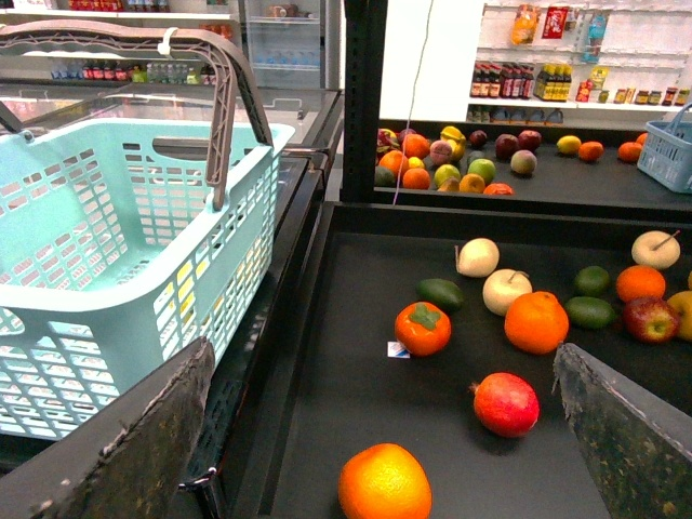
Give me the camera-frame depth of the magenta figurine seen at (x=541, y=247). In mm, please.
I can't see the magenta figurine here.
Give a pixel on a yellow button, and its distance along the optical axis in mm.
I can't find the yellow button in this picture.
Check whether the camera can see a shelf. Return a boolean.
true
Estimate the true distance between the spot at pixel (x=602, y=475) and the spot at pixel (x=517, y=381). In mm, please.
511 mm
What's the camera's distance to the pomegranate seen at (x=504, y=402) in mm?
535 mm
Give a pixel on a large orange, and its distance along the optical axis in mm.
(x=536, y=322), 664 mm
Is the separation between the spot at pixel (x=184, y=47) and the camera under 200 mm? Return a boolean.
false
